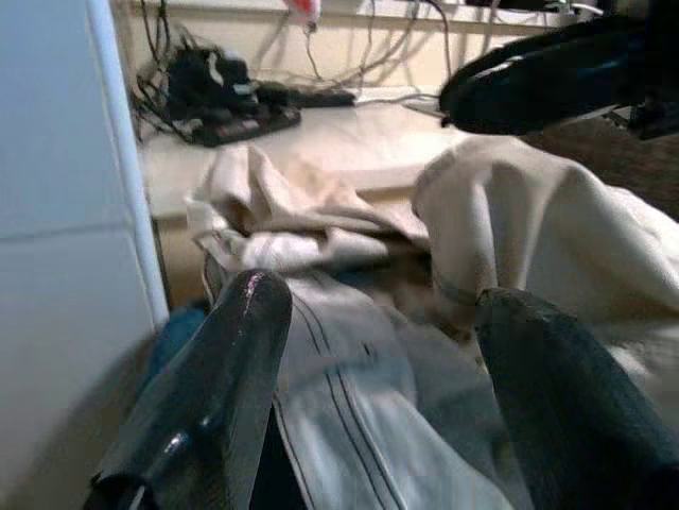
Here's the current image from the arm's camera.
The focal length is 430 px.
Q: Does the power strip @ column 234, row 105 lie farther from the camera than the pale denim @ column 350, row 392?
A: yes
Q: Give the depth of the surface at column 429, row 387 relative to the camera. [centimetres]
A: Somewhere near 22.7 centimetres.
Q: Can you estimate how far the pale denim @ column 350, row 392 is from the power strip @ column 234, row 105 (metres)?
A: Estimated: 0.802 metres.
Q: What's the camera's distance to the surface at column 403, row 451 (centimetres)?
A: 19.5 centimetres.
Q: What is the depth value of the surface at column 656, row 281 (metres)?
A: Somewhere near 0.244 metres.
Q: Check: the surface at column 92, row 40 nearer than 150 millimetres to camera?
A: no
